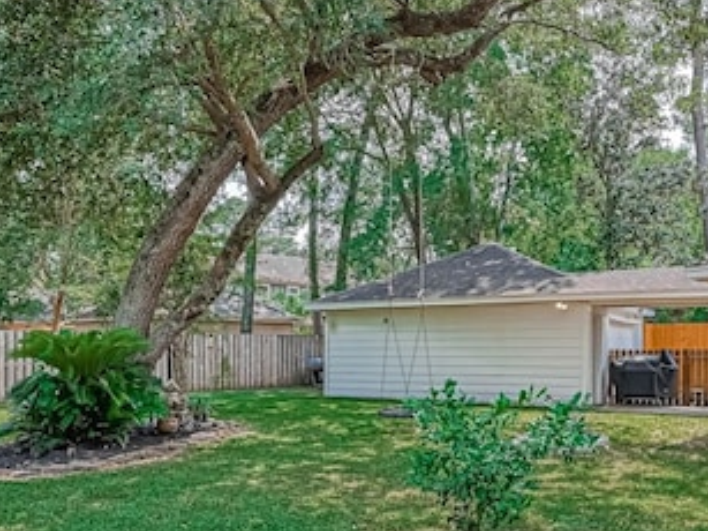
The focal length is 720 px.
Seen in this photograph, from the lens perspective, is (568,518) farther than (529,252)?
No

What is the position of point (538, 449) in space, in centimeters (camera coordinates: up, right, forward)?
(-115, 115, 436)

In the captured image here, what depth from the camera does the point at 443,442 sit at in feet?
14.4

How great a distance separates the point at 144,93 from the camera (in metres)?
7.36

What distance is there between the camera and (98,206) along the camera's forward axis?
11084mm

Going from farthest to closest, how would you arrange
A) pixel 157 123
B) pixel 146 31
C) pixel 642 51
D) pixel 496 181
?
pixel 496 181 > pixel 642 51 > pixel 157 123 > pixel 146 31

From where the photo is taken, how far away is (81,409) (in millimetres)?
8018

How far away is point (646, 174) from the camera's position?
2113 centimetres

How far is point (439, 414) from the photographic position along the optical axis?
14.7 ft

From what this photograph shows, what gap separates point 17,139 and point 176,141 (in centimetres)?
238

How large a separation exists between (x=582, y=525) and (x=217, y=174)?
21.3 feet

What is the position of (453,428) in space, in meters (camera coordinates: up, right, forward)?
(-1.02, 0.62, 4.37)

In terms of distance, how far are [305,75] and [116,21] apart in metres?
2.76

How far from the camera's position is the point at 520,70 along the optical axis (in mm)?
15450

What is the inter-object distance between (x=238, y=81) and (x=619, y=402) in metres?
9.74

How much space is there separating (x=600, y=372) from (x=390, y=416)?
16.1 feet

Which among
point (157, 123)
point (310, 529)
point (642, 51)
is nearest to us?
point (310, 529)

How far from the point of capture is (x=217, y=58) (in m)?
8.06

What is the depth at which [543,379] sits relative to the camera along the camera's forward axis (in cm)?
1419

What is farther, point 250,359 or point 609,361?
point 250,359

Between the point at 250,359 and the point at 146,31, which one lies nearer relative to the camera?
the point at 146,31

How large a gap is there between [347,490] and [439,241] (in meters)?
17.0

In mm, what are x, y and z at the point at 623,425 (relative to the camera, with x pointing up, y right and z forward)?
(-2482, 4144, 10795)
